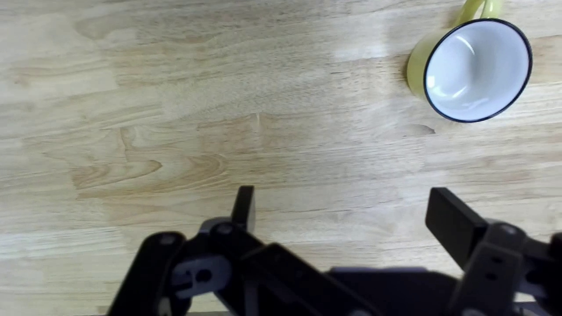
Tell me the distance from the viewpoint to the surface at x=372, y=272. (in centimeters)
Somewhere near 9.7 centimeters.
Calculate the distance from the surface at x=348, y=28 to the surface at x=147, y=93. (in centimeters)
Looks like 26.9 centimeters.
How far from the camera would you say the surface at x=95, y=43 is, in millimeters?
Close to 412 millimeters.
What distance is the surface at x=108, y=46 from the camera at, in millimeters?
About 411 millimeters.
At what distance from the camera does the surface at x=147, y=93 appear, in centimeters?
Depth: 42.6 centimeters.
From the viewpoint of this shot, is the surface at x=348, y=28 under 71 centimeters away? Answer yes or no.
Yes.
